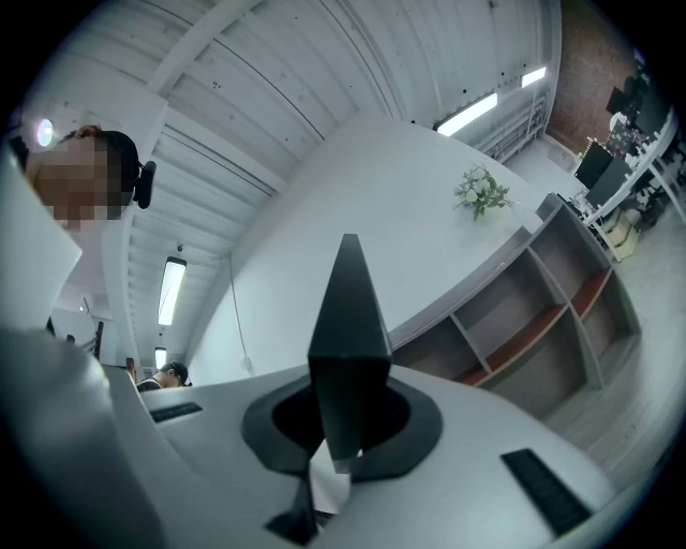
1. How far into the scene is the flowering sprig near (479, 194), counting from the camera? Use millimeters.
roughly 396 mm
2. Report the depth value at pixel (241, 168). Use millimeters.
roughly 1148 mm
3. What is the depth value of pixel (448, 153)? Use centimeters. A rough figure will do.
roughly 63 cm
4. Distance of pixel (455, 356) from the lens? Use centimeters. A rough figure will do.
roughly 46 cm
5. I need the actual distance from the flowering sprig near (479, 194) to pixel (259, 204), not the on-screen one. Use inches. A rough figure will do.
roughly 70 in
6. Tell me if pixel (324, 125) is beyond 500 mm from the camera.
yes
